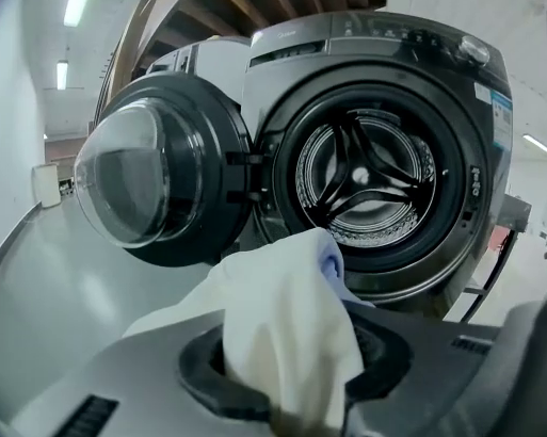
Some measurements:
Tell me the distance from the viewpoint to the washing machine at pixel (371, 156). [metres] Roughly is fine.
0.58 metres
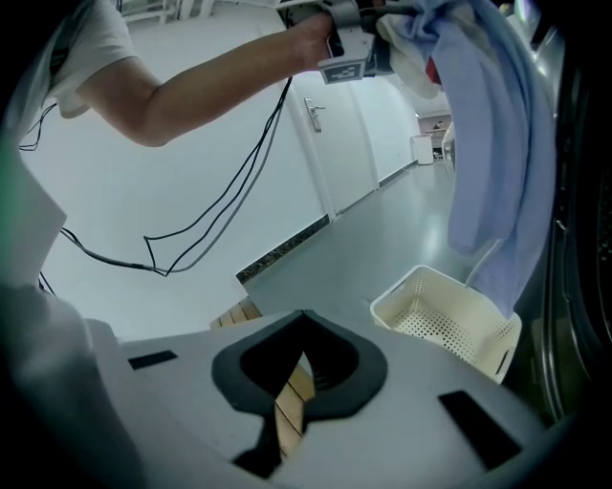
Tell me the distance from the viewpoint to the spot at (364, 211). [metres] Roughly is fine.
1.34 metres
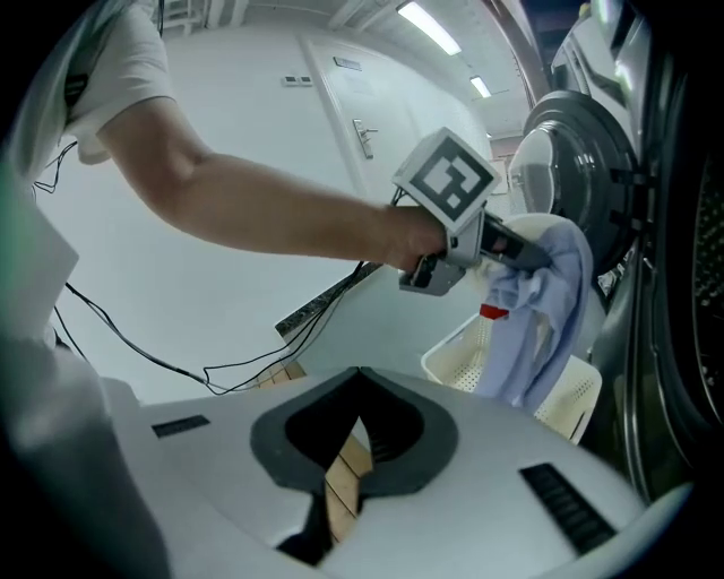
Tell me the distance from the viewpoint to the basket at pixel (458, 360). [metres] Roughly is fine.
0.44 metres
